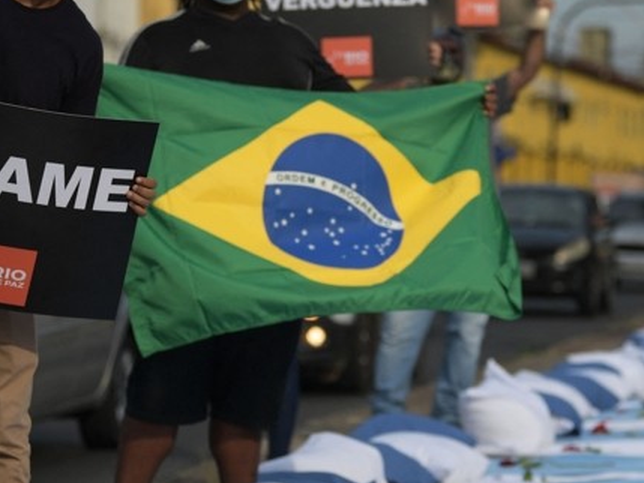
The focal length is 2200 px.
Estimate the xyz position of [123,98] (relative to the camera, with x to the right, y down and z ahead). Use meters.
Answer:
(-0.71, -0.51, 7.94)

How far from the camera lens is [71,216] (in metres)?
6.24

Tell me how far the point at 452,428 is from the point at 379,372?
528 millimetres

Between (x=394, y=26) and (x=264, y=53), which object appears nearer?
(x=264, y=53)

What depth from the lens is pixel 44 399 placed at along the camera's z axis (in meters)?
11.1

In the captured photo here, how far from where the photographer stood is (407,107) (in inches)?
346

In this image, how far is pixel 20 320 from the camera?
20.7ft

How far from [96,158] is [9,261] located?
0.39 metres

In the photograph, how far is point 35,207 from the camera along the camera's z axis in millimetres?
6192

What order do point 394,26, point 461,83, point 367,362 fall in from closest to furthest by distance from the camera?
point 461,83, point 394,26, point 367,362

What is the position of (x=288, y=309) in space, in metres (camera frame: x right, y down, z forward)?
(-0.12, 0.25, 7.91)

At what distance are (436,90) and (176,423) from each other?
80.0 inches

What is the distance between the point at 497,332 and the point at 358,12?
531 inches

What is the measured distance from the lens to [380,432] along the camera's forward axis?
31.6 ft

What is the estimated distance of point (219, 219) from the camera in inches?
319

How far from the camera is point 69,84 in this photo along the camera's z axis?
247 inches

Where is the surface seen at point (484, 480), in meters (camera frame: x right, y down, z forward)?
(0.71, 1.05, 9.65)

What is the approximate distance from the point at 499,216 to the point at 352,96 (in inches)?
36.5

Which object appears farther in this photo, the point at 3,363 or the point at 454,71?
the point at 454,71

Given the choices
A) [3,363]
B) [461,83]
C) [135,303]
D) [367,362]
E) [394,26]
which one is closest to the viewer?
[3,363]

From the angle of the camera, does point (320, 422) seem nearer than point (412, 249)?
No

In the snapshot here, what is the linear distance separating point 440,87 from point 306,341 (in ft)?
20.4

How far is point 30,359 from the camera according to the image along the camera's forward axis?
6338mm
